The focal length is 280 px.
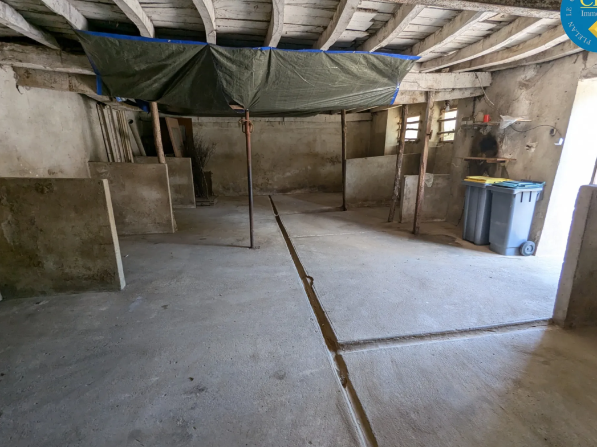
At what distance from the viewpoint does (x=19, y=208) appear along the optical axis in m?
2.36

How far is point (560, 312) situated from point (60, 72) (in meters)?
5.41

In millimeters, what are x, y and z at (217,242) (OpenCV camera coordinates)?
(-1123, 270, 3929)

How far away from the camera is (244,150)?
7.93 metres

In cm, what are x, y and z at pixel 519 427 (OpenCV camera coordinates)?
(104, 96, 128)

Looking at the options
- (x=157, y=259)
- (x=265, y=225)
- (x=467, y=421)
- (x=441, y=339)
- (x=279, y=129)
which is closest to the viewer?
(x=467, y=421)

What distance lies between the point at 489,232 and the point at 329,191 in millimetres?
5317

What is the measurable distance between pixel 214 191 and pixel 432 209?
18.6ft

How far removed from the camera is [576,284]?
1.96m

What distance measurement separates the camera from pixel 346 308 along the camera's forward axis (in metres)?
2.29

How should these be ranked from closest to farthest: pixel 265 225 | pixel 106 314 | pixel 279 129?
pixel 106 314, pixel 265 225, pixel 279 129

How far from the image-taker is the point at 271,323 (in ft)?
6.96

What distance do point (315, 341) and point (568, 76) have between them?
3807mm

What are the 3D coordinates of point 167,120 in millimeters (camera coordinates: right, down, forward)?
(-2964, -2340, 6430)

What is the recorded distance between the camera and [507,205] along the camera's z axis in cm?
322

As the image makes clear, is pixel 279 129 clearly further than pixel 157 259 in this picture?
Yes

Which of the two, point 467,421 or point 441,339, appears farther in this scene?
point 441,339

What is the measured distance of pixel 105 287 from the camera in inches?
104

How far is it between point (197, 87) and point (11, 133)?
1923 millimetres

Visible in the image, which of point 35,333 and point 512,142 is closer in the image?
point 35,333

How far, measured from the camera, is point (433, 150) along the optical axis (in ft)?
18.1

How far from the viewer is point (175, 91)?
10.3 feet

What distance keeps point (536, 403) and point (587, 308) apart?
1.13 m
